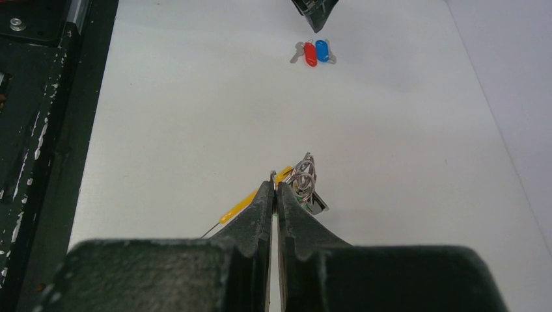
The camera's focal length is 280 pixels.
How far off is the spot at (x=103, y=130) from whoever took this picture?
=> 31.0 cm
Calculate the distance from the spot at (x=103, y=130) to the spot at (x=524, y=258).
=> 63.8 cm
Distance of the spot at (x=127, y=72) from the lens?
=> 34.6 cm
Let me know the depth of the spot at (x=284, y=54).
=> 44.4 cm
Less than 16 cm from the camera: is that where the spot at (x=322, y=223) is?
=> no
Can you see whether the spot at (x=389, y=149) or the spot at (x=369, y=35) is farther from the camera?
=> the spot at (x=369, y=35)
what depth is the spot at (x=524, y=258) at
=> 44.8 cm
